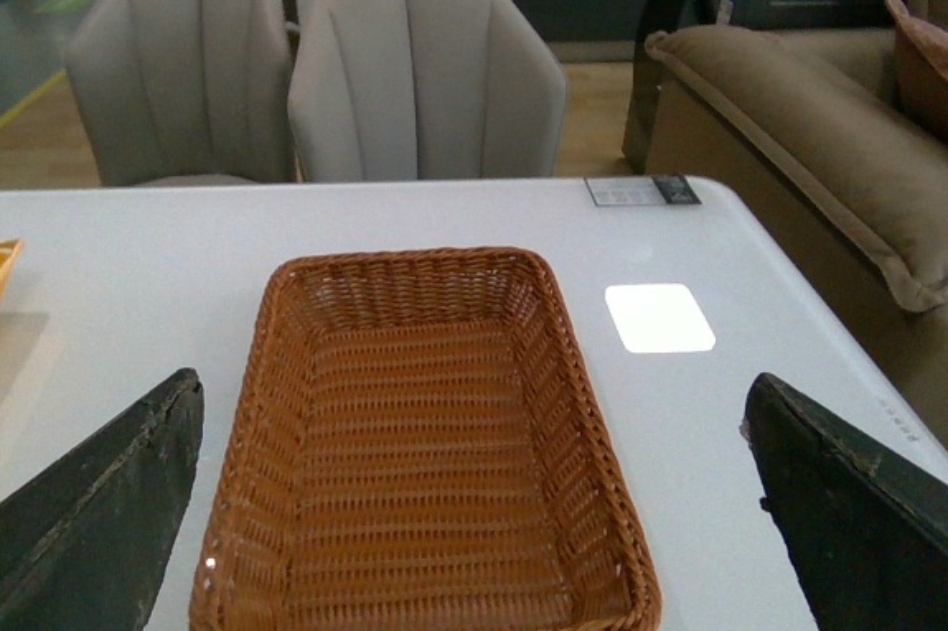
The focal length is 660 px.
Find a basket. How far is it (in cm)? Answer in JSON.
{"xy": [248, 501], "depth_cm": 39.3}
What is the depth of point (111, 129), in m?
1.358
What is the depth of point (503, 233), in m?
0.748
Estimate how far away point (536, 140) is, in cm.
112.0
